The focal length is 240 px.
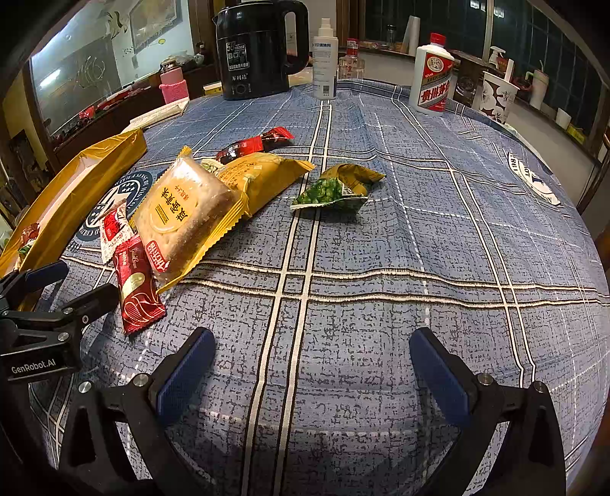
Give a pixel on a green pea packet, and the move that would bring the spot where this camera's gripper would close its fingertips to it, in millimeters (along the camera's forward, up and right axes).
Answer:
(336, 189), offset (20, 85, 15)

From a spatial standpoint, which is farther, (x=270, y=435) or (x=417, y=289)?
(x=417, y=289)

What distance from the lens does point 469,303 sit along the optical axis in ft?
0.401

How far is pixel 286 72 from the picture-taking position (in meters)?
0.378

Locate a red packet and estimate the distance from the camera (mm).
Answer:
(254, 144), 197 mm

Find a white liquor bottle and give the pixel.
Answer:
[433,74]

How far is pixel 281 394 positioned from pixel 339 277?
0.236 feet

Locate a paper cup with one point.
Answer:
[498, 95]

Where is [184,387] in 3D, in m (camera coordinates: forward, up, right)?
(0.071, -0.048, -0.049)

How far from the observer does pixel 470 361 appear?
10.0 centimetres

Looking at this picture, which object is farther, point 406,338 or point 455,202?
point 455,202

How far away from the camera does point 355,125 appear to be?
0.272m

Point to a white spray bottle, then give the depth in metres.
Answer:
(324, 63), 0.306 metres

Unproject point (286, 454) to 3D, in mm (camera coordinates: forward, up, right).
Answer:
(79, -86, -11)

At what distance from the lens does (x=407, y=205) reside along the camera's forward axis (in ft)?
0.571

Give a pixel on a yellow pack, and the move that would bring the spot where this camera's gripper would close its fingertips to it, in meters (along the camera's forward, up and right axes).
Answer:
(263, 177), offset (0.026, 0.096, -0.034)

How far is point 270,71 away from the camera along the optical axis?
0.359 m

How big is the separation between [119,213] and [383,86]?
50.5 cm

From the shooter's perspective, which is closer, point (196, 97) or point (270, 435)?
point (270, 435)

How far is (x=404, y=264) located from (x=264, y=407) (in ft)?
0.373

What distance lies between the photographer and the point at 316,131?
0.861 feet

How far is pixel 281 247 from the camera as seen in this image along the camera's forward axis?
0.149m

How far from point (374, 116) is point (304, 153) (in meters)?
0.150
